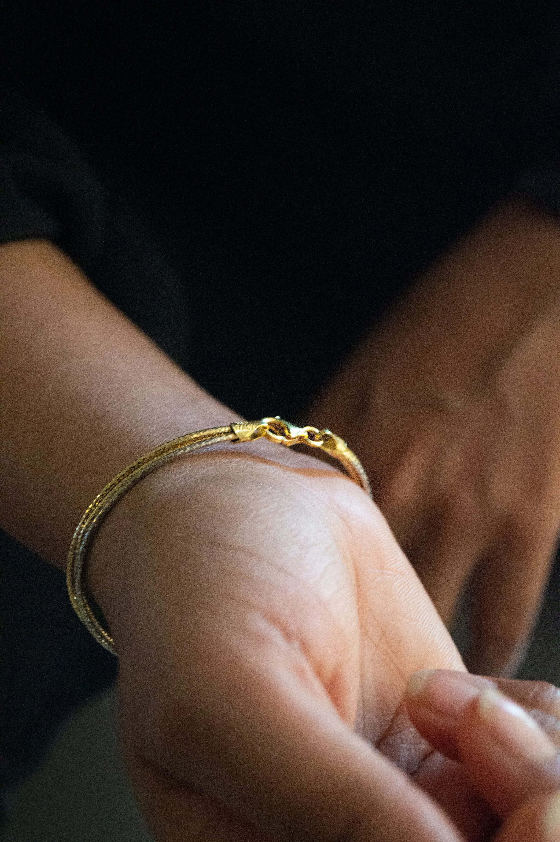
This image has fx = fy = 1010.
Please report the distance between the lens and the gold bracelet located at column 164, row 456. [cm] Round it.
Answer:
Roughly 19cm.
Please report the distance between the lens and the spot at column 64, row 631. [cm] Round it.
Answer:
Roughly 26cm.
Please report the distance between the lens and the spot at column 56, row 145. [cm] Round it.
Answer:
Roughly 23cm.
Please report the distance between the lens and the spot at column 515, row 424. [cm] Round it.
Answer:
Roughly 26cm.
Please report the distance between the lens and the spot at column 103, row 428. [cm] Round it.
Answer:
Roughly 21cm.
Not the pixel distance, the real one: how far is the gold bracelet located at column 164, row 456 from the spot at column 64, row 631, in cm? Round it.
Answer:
That's roughly 9cm.
